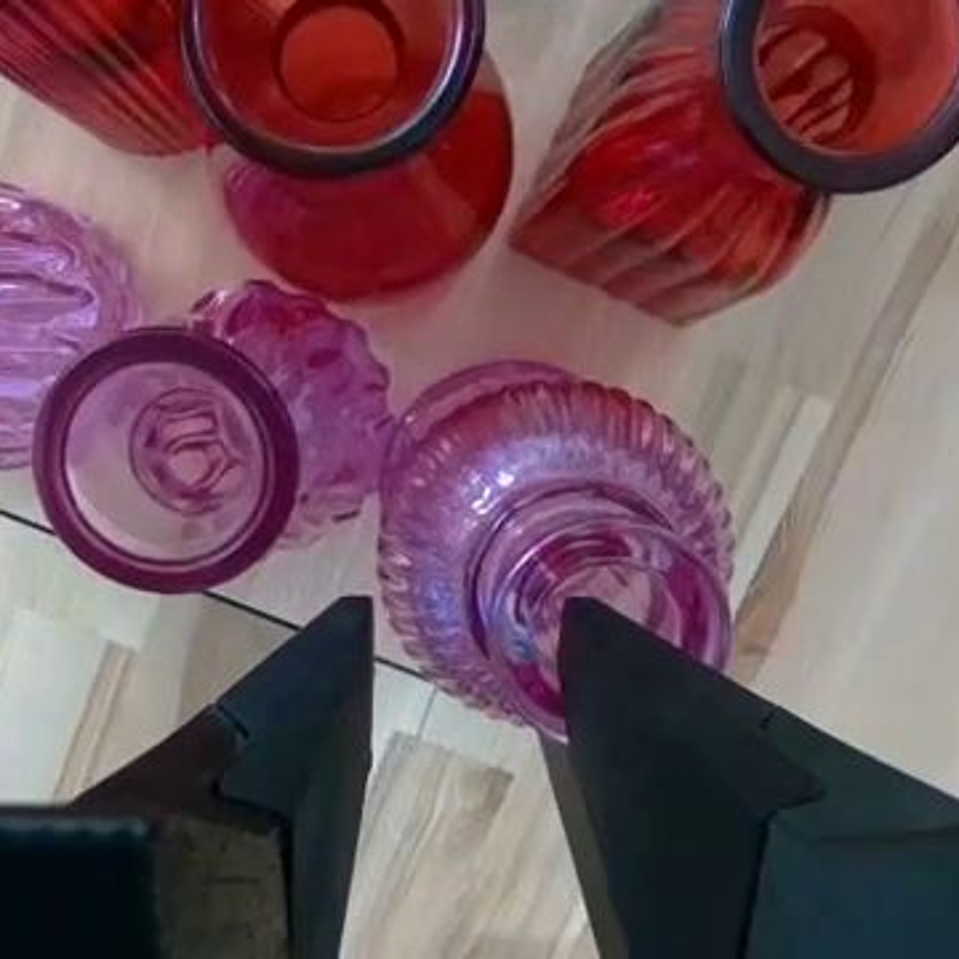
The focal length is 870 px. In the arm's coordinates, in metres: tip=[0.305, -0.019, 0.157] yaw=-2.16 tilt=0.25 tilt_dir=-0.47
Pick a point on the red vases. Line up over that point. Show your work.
Red vases: at (339, 121)
Spot straight below the gripper: (479, 633)
Offset right in the image ≈ -0.020 m
Offset up in the image ≈ 0.071 m
Image right, in the arm's axes = (cos(yaw), sin(yaw)) = (cos(-2.16), sin(-2.16)) = (-0.556, -0.831)
Image up, in the arm's axes = (-sin(yaw), cos(yaw)) = (0.831, -0.556)
Move = offset right × image right + offset up × image up = -0.020 × (-0.556, -0.831) + 0.071 × (0.831, -0.556) = (0.070, -0.023) m
Target = tip + move = (0.305, -0.019) + (0.070, -0.023) = (0.375, -0.042) m
Distance to move = √(0.070² + (-0.023)²) = 0.074 m
Lined up to begin with (within 0.02 m)? 0.074 ≥ 0.02, so no
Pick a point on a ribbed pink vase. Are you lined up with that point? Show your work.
Ribbed pink vase: at (555, 534)
Spot straight below the gripper: (479, 633)
Offset right in the image ≈ 0.010 m
Offset up in the image ≈ 0.012 m
Image right, in the arm's axes = (cos(yaw), sin(yaw)) = (cos(-2.16), sin(-2.16)) = (-0.556, -0.831)
Image up, in the arm's axes = (-sin(yaw), cos(yaw)) = (0.831, -0.556)
Move = offset right × image right + offset up × image up = 0.010 × (-0.556, -0.831) + 0.012 × (0.831, -0.556) = (0.004, -0.015) m
Target = tip + move = (0.305, -0.019) + (0.004, -0.015) = (0.309, -0.034) m
Distance to move = √(0.004² + (-0.015)²) = 0.016 m
Lined up (within 0.02 m)? 0.016 < 0.02, so yes
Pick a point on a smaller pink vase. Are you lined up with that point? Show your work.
Smaller pink vase: at (182, 456)
Spot straight below the gripper: (479, 633)
Offset right in the image ≈ -0.041 m
Offset up in the image ≈ 0.022 m
Image right, in the arm's axes = (cos(yaw), sin(yaw)) = (cos(-2.16), sin(-2.16)) = (-0.556, -0.831)
Image up, in the arm's axes = (-sin(yaw), cos(yaw)) = (0.831, -0.556)
Move = offset right × image right + offset up × image up = -0.041 × (-0.556, -0.831) + 0.022 × (0.831, -0.556) = (0.041, 0.022) m
Target = tip + move = (0.305, -0.019) + (0.041, 0.022) = (0.346, 0.003) m
Distance to move = √(0.041² + 0.022²) = 0.047 m
Lined up (within 0.02 m)? 0.047 ≥ 0.02, so no
